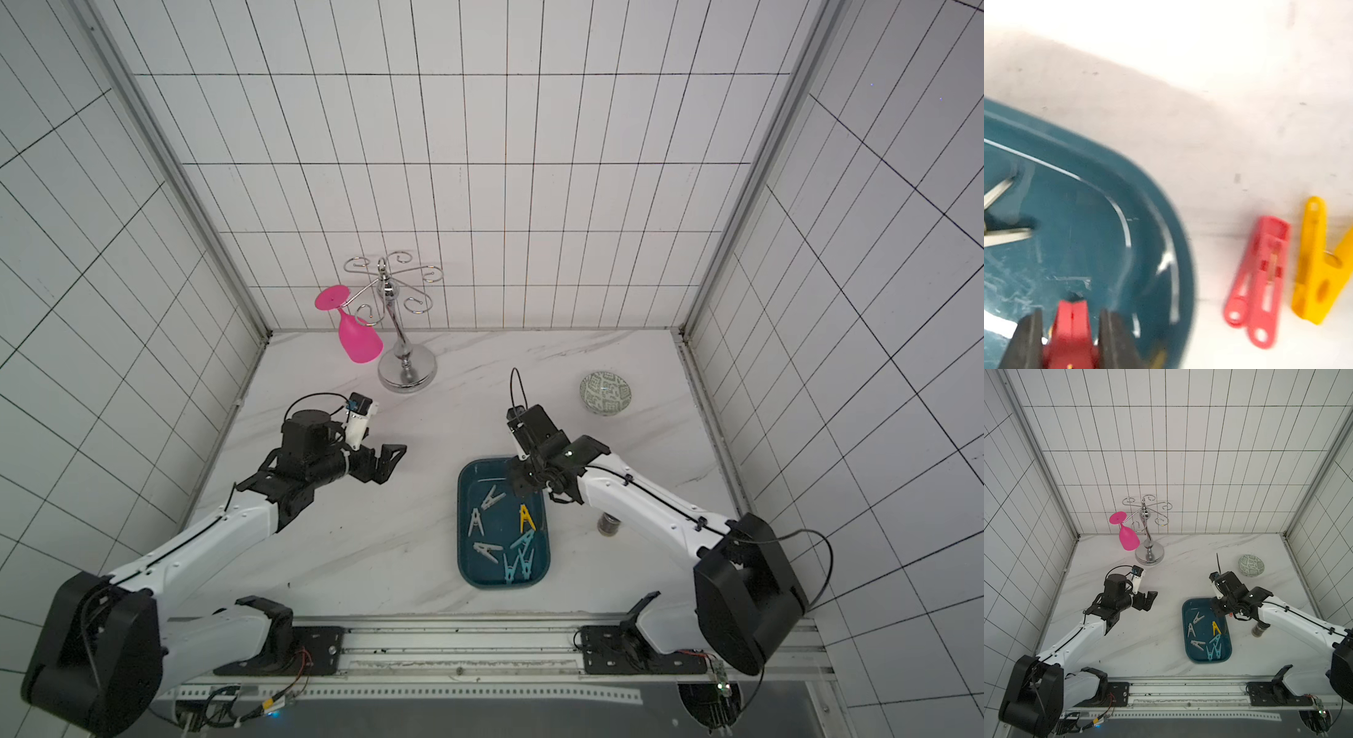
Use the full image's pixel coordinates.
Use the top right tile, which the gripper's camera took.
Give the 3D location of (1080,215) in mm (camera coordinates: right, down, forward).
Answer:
(-47, 15, 183)

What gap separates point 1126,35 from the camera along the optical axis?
0.183 m

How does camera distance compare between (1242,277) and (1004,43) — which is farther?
(1242,277)

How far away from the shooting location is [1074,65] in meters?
0.178

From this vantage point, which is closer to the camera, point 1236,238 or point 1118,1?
point 1118,1

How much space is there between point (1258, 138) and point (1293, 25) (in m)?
0.059

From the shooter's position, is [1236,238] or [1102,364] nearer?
[1102,364]

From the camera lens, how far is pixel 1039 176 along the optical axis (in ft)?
0.580

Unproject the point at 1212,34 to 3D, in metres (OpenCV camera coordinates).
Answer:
(0.023, -0.076, 0.192)

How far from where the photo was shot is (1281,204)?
205mm

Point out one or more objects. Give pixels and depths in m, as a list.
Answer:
- loose red pin (1256, 282): 0.188 m

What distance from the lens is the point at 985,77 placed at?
0.554 feet

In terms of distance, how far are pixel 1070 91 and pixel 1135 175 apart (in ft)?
0.262

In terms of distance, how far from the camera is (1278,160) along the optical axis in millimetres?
203

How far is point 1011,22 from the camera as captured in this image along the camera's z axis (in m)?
0.170

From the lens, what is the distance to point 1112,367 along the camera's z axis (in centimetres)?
7.9

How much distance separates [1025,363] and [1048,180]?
116 millimetres

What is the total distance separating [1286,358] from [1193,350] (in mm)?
46
